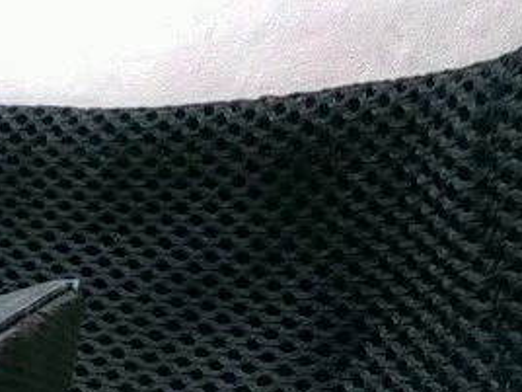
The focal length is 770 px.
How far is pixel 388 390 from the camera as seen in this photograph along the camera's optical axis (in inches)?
4.32

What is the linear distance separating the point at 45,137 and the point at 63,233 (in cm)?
2.1

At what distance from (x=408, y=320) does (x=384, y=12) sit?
6.5cm

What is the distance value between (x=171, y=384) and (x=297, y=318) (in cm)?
2.3

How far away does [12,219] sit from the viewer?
148 mm

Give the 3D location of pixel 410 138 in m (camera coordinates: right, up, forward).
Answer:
(0.023, 0.009, 0.119)

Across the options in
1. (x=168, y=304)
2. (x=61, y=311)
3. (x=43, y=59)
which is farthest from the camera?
(x=43, y=59)

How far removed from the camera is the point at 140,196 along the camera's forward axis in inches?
5.56

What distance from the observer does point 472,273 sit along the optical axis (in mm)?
105

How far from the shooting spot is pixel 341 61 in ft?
0.489

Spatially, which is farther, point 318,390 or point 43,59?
point 43,59

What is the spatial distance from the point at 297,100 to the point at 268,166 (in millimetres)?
12

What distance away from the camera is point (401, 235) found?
116 millimetres

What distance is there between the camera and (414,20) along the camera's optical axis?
0.479ft

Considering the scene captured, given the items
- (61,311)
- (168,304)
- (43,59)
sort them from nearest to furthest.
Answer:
(61,311)
(168,304)
(43,59)

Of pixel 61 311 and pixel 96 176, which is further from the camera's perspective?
pixel 96 176

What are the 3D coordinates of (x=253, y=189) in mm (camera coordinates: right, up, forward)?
(-1, 1, 129)

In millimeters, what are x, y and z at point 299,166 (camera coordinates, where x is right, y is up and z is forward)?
(6, 5, 126)

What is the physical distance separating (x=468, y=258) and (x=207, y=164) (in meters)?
0.048

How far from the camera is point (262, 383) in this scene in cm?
11.9

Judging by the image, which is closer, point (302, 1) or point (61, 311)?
point (61, 311)

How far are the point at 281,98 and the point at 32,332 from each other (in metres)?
0.064

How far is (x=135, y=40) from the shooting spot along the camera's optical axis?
0.565 ft
